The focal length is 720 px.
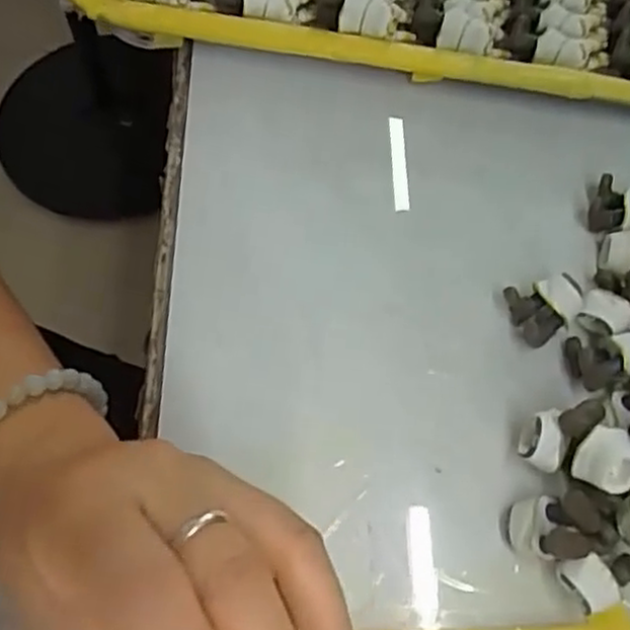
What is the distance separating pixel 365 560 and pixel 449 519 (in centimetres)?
3.5

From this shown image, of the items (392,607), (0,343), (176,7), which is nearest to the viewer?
(392,607)

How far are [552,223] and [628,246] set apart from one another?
3.6 cm

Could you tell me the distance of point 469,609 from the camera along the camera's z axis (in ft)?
0.851

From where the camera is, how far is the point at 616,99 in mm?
335

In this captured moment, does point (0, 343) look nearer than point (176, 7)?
Yes

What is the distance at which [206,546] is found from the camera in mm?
180

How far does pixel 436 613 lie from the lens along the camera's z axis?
0.258 m

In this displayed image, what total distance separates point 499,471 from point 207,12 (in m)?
0.255

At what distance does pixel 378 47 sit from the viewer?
342 millimetres

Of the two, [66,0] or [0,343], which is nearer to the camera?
[0,343]

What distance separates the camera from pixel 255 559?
0.184 metres

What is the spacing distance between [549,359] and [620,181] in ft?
0.305

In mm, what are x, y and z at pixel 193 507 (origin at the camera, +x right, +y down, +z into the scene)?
(-30, 49, 190)

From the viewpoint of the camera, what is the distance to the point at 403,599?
25.8cm

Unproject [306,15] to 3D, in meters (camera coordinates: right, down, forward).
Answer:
(-0.004, -0.153, 0.363)

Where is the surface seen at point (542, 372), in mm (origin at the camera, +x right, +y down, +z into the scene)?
(95, 23, 297)

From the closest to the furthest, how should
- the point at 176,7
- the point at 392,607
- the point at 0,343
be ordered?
the point at 392,607
the point at 0,343
the point at 176,7

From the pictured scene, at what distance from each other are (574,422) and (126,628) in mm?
165

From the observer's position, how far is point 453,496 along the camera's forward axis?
27.6cm

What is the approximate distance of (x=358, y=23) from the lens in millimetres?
342

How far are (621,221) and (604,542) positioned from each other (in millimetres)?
139

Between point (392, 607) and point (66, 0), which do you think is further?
point (66, 0)
